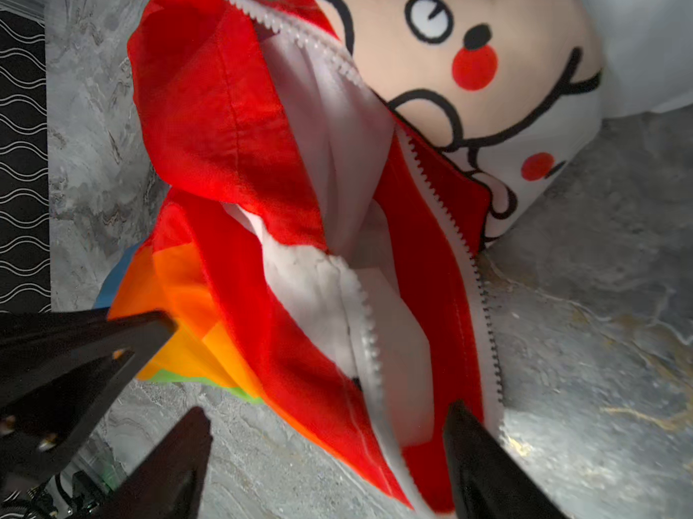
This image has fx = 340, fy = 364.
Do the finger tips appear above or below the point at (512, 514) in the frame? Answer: above
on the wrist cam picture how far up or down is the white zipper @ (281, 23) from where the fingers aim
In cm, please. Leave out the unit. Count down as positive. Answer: -9.5
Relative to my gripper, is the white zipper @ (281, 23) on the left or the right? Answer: left
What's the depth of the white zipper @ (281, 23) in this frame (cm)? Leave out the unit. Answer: 11.1
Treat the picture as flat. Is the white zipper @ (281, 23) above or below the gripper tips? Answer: above
